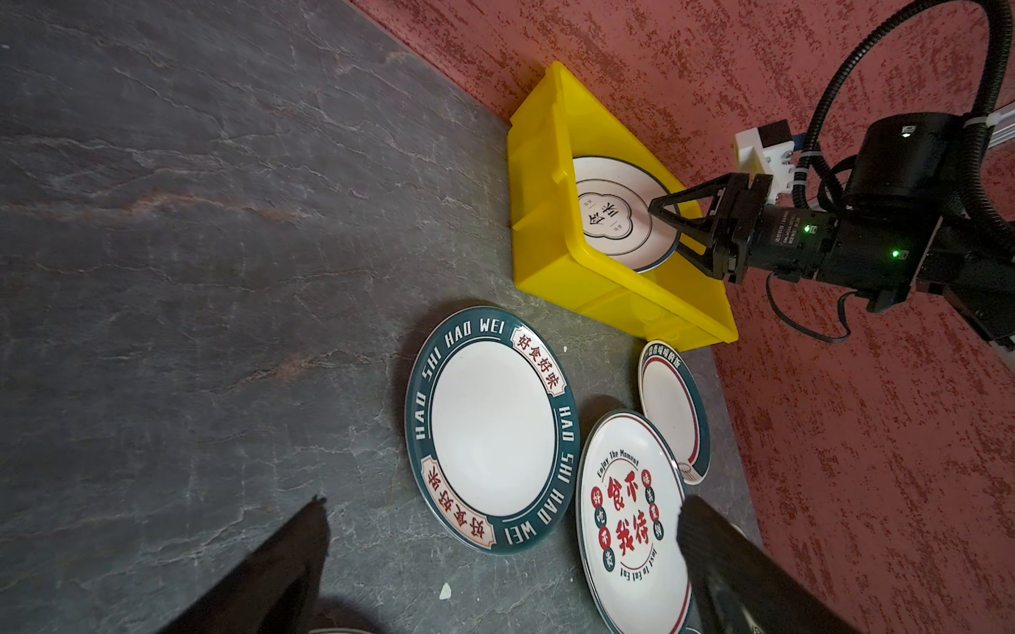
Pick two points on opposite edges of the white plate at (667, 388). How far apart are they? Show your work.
Actual size: about 18.6 cm
Edges: (644, 347), (706, 471)
Size in the image = sqrt((706 - 644)^2 + (471 - 347)^2) = 139 px
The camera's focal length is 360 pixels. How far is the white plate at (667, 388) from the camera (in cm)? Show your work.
Distance from the camera = focal length * actual size / size in the image = 360 * 18.6 / 139 = 48.2 cm
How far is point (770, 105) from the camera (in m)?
0.50
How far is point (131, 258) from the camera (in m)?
0.19
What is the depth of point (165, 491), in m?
0.17
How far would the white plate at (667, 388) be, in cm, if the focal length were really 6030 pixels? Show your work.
Distance from the camera = focal length * actual size / size in the image = 6030 * 18.6 / 139 = 806.9 cm
